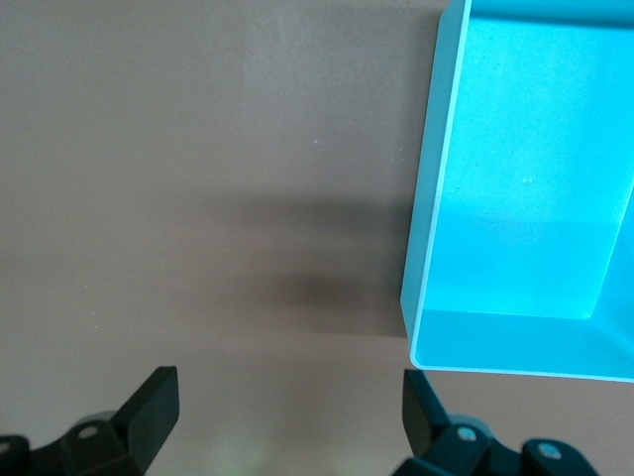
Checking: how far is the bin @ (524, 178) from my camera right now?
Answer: Close to 38.7 cm.
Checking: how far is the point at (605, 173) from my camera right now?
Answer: Close to 38.4 cm.
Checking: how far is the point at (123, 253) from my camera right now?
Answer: Close to 41.6 cm.
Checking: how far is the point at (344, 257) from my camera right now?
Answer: Close to 41.5 cm.
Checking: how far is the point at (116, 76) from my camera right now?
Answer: Close to 36.4 cm.
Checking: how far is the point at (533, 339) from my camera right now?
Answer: Close to 38.5 cm.
